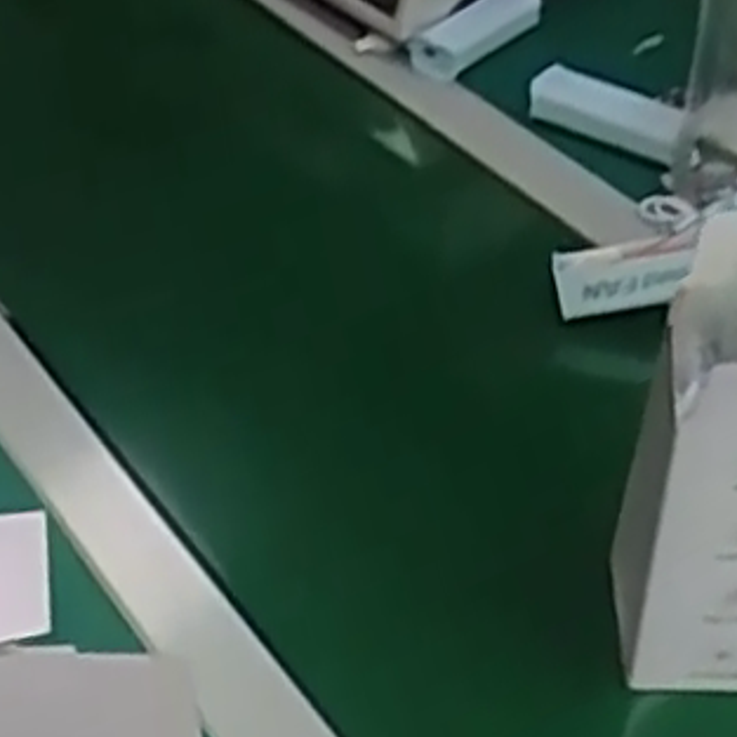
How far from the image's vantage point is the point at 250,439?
139.0cm

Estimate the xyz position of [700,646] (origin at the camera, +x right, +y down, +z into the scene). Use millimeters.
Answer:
(135, 113, 583)

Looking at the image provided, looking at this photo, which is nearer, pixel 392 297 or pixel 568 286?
pixel 568 286

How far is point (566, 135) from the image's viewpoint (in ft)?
3.043

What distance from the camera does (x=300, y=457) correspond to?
1.405 m

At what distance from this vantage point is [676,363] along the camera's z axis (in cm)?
53.0

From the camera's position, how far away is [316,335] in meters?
1.340

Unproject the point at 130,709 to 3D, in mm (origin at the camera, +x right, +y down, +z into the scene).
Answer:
(-91, 131, 542)

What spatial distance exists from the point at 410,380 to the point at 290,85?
343 mm

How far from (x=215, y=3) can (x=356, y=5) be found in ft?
0.812

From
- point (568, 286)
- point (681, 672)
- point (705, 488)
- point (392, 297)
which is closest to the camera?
point (705, 488)

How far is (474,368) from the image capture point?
1323mm

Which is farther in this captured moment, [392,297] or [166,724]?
[392,297]

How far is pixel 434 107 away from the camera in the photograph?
1.014 metres

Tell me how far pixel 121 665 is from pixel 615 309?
358mm

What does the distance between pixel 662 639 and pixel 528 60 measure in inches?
21.16

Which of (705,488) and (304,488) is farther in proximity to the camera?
(304,488)

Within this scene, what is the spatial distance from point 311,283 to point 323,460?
200 millimetres

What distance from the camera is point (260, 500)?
1.421m

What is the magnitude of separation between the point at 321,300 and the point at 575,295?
567 mm

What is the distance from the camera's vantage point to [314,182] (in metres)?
1.203

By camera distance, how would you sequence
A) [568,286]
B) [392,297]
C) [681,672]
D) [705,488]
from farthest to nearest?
[392,297], [568,286], [681,672], [705,488]

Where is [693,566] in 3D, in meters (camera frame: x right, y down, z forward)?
(0.125, 0.076, 0.550)
